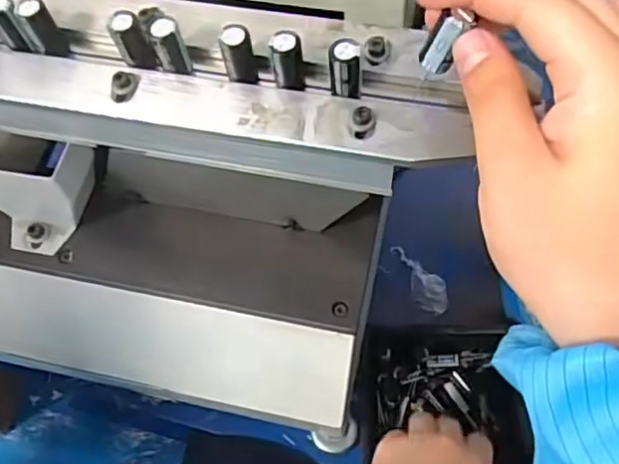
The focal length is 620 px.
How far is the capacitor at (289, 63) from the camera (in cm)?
25.3
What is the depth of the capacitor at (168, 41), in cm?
25.9
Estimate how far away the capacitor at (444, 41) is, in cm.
22.0
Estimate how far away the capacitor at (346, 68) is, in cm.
24.8
